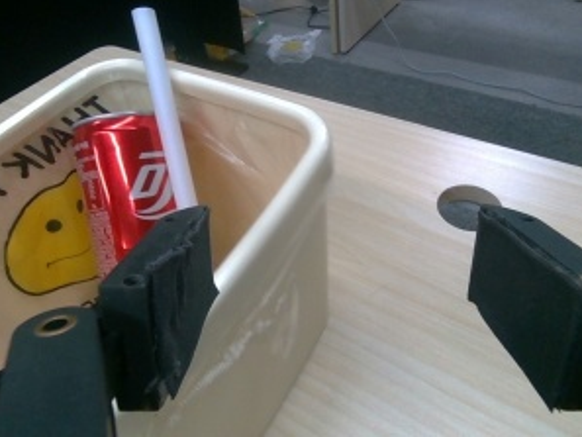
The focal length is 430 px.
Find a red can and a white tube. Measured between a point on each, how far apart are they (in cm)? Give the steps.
Red can: at (118, 144), depth ≈ 21.2 cm
White tube: at (145, 26), depth ≈ 21.1 cm
Offset in the image plane ≈ 6.0 cm
Depth offset = 21.2 - 21.1 = 0.1 cm
Straight-line distance = sqrt(offset in the image plane^2 + depth offset^2) = sqrt(6.0^2 + 0.1^2) = 6.0 cm
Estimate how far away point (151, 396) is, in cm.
7.1
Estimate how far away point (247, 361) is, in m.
0.170
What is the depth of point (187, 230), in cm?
8.7
